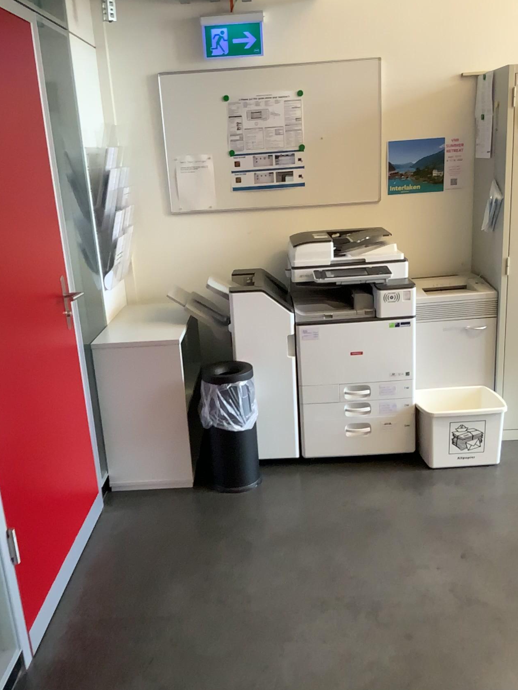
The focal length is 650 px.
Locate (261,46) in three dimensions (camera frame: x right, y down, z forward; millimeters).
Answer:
(16, -1597, 3463)

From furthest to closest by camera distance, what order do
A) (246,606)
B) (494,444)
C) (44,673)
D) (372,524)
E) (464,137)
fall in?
1. (464,137)
2. (494,444)
3. (372,524)
4. (246,606)
5. (44,673)

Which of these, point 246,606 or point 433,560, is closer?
point 246,606

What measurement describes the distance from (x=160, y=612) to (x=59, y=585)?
0.44m

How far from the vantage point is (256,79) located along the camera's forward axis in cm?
350

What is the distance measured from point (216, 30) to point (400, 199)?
4.43 ft

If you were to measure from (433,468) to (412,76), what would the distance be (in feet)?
6.82

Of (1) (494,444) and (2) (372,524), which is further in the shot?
(1) (494,444)

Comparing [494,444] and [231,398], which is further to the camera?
[494,444]

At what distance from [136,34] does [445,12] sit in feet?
5.37

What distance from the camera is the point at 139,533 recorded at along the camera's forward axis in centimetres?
286

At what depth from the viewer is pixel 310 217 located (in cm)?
372

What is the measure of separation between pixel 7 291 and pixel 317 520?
1.63m

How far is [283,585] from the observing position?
97.2 inches

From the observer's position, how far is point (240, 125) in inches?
141

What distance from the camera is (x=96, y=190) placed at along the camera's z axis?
3475mm

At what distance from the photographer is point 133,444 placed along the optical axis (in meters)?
3.17

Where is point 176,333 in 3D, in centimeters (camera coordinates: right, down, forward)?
(-39, -5, 308)

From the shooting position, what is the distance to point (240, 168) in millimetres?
3640

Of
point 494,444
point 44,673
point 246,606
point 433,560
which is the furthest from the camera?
point 494,444

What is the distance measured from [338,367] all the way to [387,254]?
0.63m

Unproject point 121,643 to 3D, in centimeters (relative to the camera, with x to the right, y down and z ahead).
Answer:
(-47, 101, 221)

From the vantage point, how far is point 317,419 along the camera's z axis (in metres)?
3.33
